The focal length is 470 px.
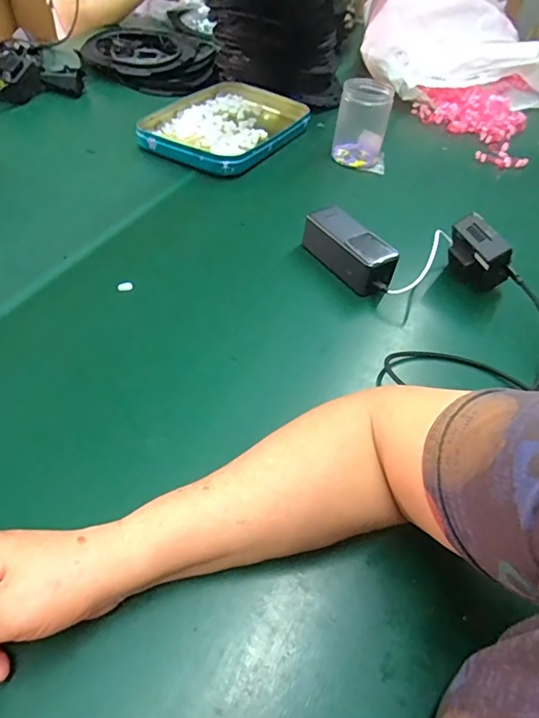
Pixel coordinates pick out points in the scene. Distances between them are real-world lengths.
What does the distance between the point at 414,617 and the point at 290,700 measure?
10.7 cm

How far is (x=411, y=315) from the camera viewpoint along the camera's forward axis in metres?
0.60

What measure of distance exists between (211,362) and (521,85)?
1427 mm

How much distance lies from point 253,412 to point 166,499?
0.15 meters

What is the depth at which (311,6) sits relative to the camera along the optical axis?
100.7cm

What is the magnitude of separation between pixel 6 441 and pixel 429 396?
36.2 centimetres

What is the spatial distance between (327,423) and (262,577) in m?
0.13

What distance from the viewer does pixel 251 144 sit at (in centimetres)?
88.3

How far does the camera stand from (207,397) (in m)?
0.47

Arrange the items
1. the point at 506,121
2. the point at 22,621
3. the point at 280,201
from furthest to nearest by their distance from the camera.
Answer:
the point at 506,121, the point at 280,201, the point at 22,621

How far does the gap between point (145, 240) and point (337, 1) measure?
4.266 feet

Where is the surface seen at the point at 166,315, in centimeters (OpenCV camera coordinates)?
(-12.3, -5.3, 56.2)

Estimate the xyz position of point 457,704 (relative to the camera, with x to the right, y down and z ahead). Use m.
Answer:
(0.104, 0.192, 0.271)

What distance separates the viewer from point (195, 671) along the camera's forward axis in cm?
32.5

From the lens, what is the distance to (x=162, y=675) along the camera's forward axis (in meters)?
0.32

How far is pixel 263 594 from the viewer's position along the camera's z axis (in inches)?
14.17

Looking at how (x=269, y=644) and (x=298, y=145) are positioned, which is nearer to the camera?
(x=269, y=644)

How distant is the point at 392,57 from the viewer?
3.709 feet

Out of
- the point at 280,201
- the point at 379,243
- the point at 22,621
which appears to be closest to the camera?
the point at 22,621

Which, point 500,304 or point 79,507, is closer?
point 79,507

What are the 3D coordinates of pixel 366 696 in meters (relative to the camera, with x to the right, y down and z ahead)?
(0.065, 0.226, 0.327)

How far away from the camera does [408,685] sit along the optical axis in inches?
13.10

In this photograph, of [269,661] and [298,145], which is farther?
[298,145]
